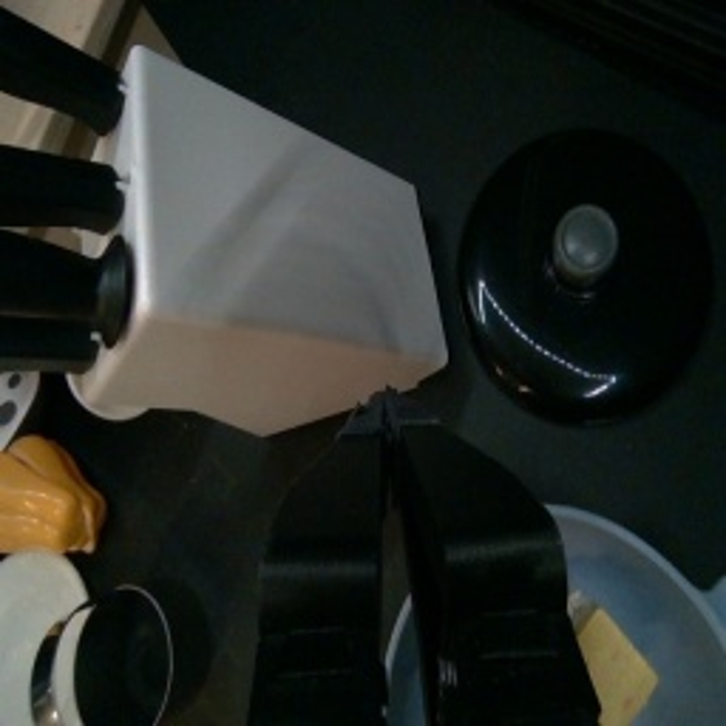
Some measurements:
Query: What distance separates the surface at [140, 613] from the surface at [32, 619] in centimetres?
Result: 9.9 cm
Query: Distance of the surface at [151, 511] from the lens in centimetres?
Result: 25.4 cm
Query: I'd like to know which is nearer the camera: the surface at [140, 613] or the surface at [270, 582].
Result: the surface at [270, 582]
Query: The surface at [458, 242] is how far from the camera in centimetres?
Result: 24.0 cm
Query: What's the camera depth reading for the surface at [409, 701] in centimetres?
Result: 16.9 cm
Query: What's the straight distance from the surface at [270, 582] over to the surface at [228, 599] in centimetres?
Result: 18.3 cm
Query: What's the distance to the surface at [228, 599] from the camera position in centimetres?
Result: 23.2 cm
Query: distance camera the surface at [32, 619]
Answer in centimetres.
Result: 25.7 cm
